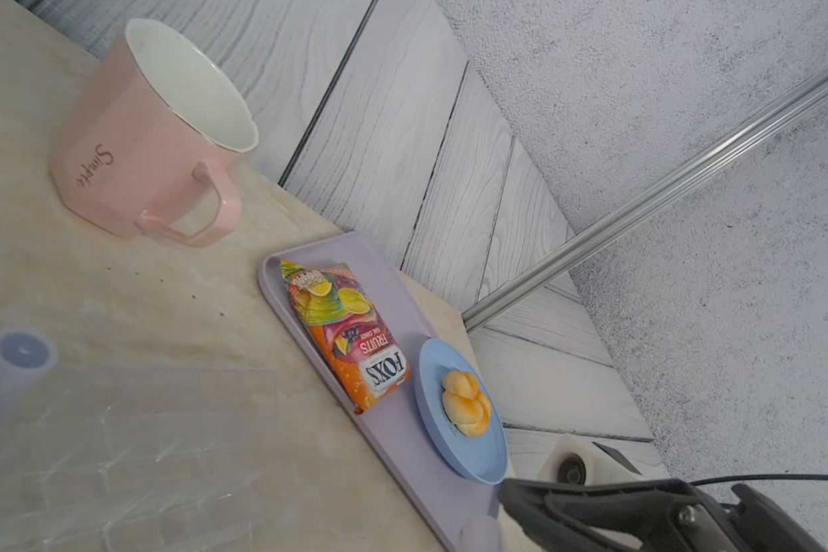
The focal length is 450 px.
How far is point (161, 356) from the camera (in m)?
0.292
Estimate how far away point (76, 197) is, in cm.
27.1
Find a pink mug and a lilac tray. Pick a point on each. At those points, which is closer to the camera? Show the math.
Pink mug: at (155, 136), depth ≈ 24.9 cm
Lilac tray: at (450, 499), depth ≈ 50.3 cm
Comparison: 24.9 < 50.3
Answer: pink mug
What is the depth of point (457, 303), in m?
0.883
